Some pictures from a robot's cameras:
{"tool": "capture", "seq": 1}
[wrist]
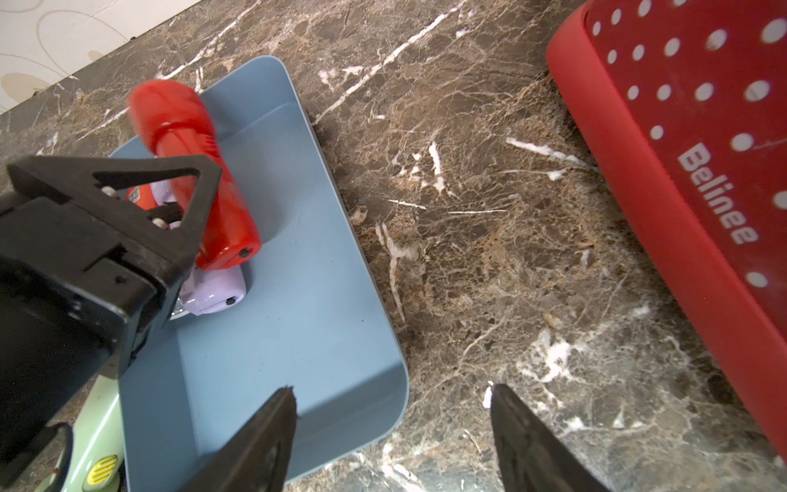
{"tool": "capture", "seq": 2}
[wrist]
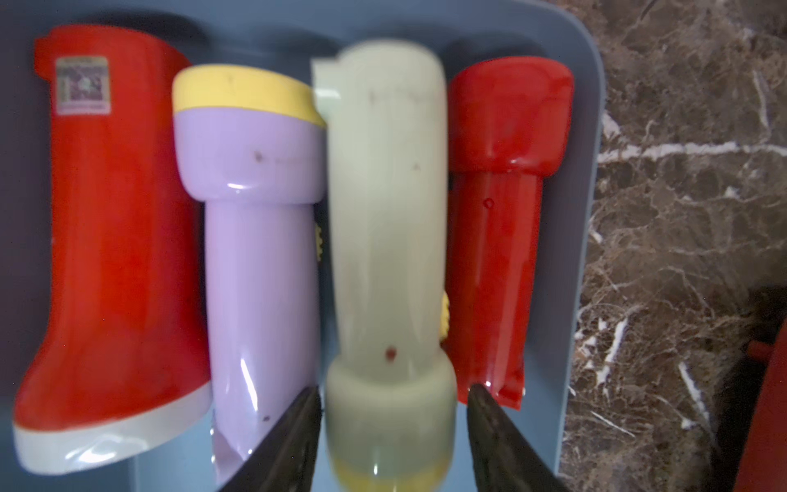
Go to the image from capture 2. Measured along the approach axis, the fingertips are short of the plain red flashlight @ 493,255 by 0.027 metres.
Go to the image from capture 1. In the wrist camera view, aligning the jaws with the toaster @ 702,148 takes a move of 0.134 metres to the right and 0.069 metres up.
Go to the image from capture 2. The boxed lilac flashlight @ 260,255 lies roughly 0.064 metres from the fingertips.
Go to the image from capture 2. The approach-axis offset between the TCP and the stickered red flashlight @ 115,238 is 0.010 metres.
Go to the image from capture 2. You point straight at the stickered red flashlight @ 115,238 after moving 0.082 metres to the left and 0.053 metres up.
